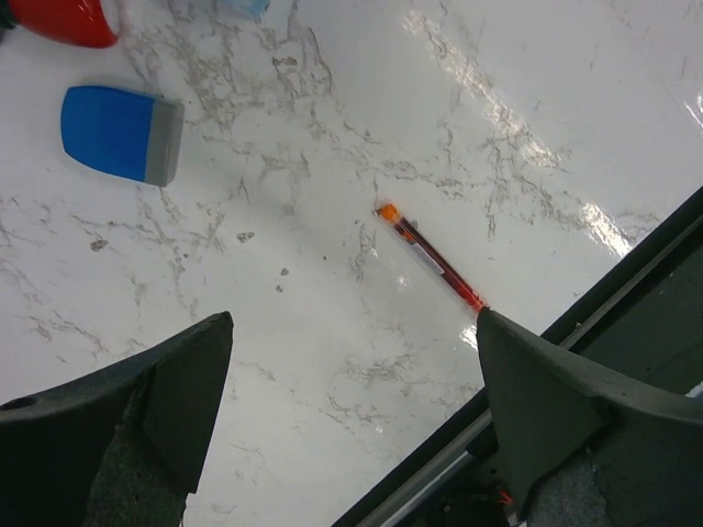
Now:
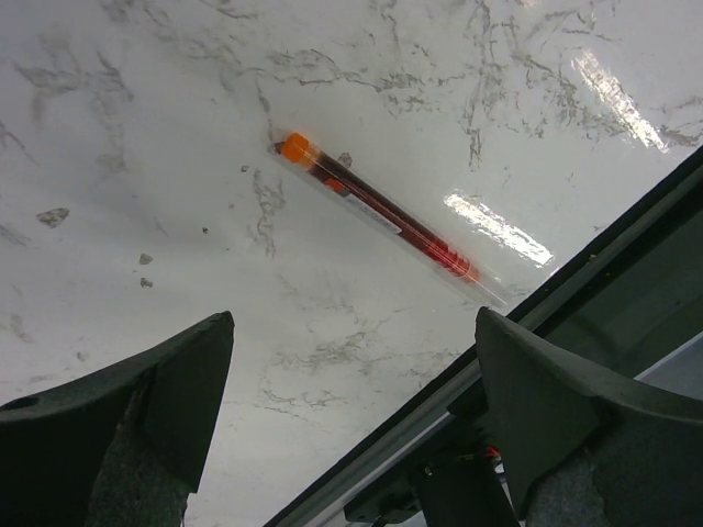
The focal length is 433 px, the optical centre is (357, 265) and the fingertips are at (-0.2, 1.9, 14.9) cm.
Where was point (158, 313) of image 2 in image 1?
[279, 313]
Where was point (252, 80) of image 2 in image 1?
[372, 173]
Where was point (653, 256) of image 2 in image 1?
[622, 324]
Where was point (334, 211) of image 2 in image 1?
[402, 256]
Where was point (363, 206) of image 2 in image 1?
[421, 253]
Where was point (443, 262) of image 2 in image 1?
[469, 301]
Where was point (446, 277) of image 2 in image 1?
[470, 315]
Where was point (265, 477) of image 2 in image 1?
[308, 493]
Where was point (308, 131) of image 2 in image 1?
[397, 204]
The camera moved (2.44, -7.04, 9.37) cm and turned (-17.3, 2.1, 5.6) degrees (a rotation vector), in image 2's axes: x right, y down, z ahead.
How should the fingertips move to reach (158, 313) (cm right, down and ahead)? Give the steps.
In image 1: (279, 313)
Lens distortion: small
With the camera's turn undone = (279, 313) rotated by (17.3, -2.1, -5.6) degrees = (260, 190)
Shift in y = 190 - 313 = -123 px
Pixels from centre = 190 - 265 = -75 px
Depth = (focal length · move down - pixels from centre · move ahead) / shift = (433 · (-7.04) - (-75) · 9.37) / (-123) = (-3048.32 - (-702.75)) / (-123) = -2345.57 / (-123) = 19.1 cm
Right of the camera = (x - centre x) · depth / focal length = (158 - 357) · 19.1 / 433 = -8.8 cm
Down from the camera = (y - centre y) · depth / focal length = (313 - 265) · 19.1 / 433 = 2.1 cm
Offset = (right, down, depth) - fingertips = (-8.8, 2.1, 19.1) - (-0.2, 1.9, 14.9) = (-8.6, 0.2, 4.2) cm
Between the fingers? no
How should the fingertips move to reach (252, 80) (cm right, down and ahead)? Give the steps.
In image 1: (372, 173)
Lens distortion: small
With the camera's turn undone = (372, 173) rotated by (17.3, -2.1, -5.6) degrees = (340, 22)
Shift in x = 340 - 252 = 88 px
Pixels from centre = 340 - 357 = -17 px
Depth = (focal length · move right - pixels from centre · move ahead) / shift = (433 · 2.44 - (-17) · 9.37) / 88 = (1056.52 - (-159.29)) / 88 = 1215.81 / 88 = 13.8 cm
Right of the camera = (x - centre x) · depth / focal length = (252 - 357) · 13.8 / 433 = -3.3 cm
Down from the camera = (y - centre y) · depth / focal length = (80 - 265) · 13.8 / 433 = -5.9 cm
Offset = (right, down, depth) - fingertips = (-3.3, -5.9, 13.8) - (-0.2, 1.9, 14.9) = (-3.1, -7.8, -1.1) cm
Between the fingers? no
